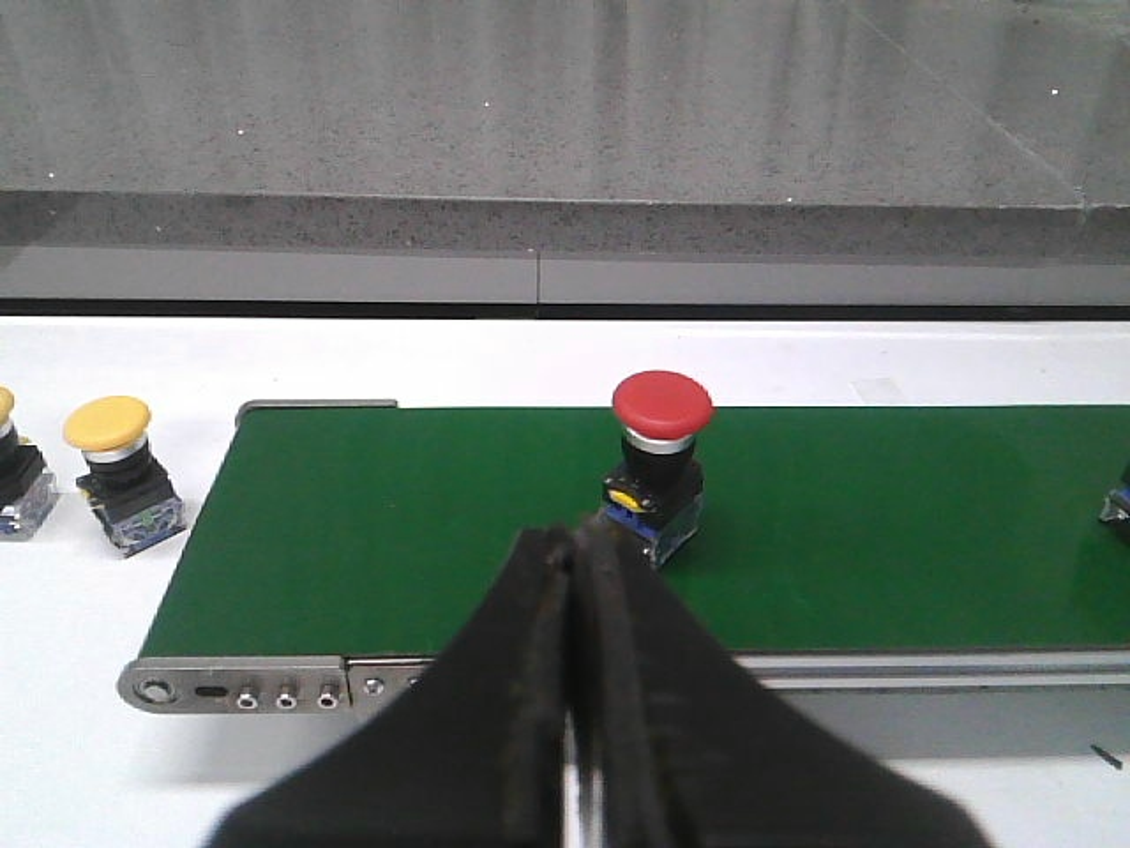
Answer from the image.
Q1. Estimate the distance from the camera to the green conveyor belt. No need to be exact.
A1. 379 millimetres

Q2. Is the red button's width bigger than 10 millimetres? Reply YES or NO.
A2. YES

